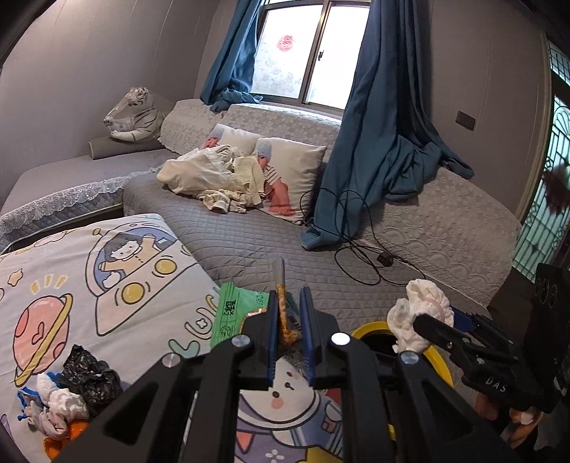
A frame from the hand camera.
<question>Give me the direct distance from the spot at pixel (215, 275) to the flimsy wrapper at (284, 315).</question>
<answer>60.9 cm.</answer>
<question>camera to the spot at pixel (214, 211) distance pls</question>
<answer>90.9 cm.</answer>
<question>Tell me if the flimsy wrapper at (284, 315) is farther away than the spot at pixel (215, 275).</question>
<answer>Nope.</answer>
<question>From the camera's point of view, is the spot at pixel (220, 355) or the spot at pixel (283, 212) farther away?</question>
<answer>The spot at pixel (283, 212).</answer>
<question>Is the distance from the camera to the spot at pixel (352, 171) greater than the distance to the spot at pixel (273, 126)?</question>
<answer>Nope.</answer>
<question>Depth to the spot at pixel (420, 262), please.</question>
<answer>88.3 cm.</answer>
